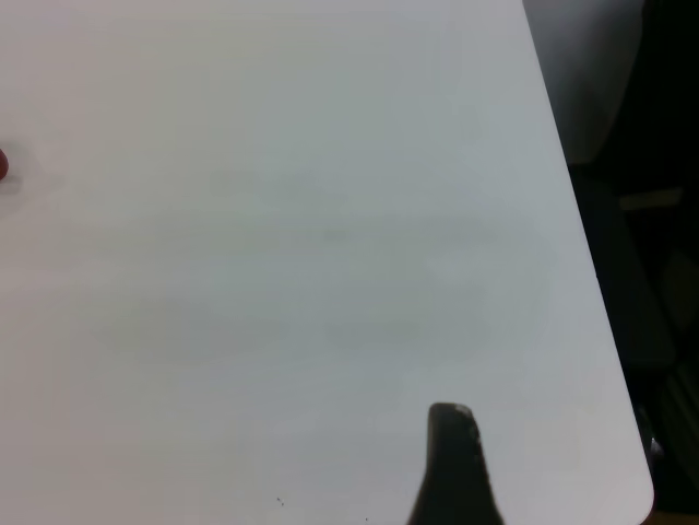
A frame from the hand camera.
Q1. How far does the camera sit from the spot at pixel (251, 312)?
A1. 51.1 centimetres

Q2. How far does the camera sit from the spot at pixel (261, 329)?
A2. 50.4 centimetres

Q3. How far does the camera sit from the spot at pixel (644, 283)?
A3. 69.2 centimetres

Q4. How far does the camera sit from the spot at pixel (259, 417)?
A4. 47.1 centimetres

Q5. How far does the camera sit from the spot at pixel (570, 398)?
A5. 48.5 centimetres

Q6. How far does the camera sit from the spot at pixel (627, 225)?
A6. 73.3 centimetres

